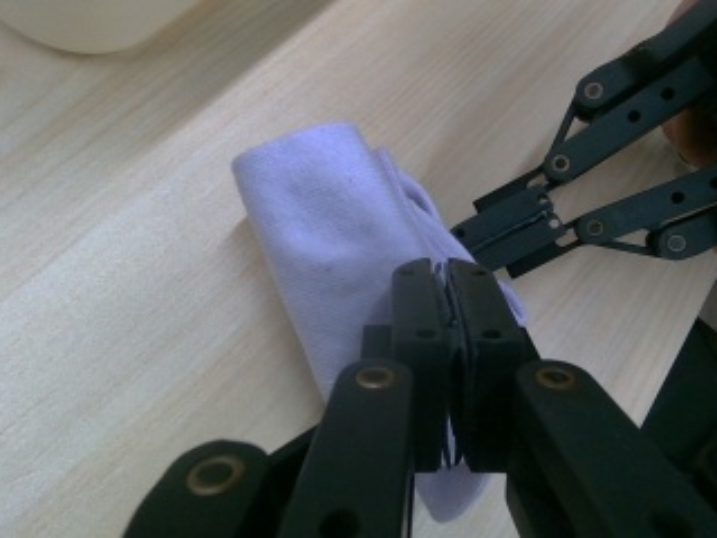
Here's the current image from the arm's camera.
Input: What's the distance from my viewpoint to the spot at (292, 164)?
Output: Around 4.3 inches.
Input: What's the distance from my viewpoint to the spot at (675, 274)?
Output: Around 8.3 inches.
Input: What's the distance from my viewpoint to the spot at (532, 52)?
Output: Around 8.1 inches.
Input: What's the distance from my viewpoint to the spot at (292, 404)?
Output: Around 6.0 inches.
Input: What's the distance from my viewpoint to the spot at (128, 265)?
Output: Around 5.6 inches.
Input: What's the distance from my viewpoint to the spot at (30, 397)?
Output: Around 5.2 inches.
